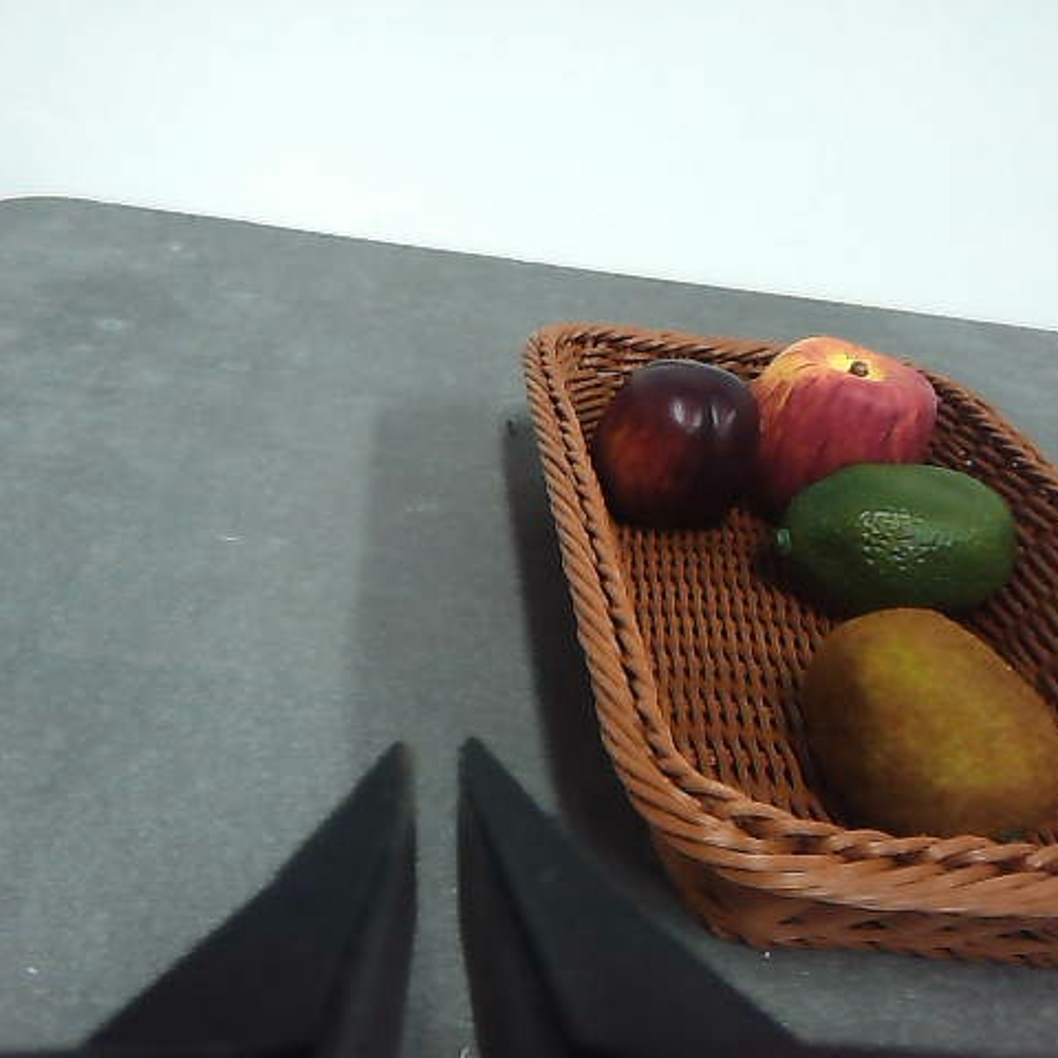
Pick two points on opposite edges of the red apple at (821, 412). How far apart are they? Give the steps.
Real size: about 6.4 cm
Endpoints: (760, 433), (923, 379)
Size in pixels = sqrt((923 - 760)^2 + (433 - 379)^2) = 172 px
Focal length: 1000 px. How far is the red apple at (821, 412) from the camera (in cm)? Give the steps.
Depth = focal length * real size / size in pixels = 1000 * 6.4 / 172 = 37.2 cm
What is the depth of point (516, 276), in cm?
68.3
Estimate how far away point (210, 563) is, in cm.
35.4
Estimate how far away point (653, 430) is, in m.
0.369
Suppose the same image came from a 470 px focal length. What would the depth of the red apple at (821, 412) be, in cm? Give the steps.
Depth = focal length * real size / size in pixels = 470 * 6.4 / 172 = 17.5 cm
